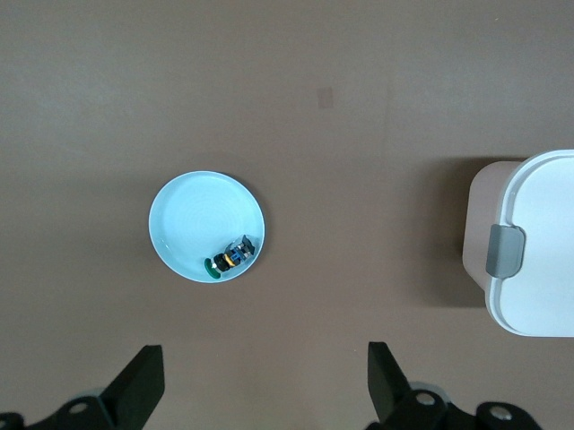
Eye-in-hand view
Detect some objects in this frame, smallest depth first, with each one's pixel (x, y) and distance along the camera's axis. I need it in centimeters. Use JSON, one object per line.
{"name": "white plastic storage box", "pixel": [518, 247], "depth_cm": 38.9}
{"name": "small toy figure", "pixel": [242, 249], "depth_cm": 54.8}
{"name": "light blue plate", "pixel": [195, 215], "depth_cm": 56.3}

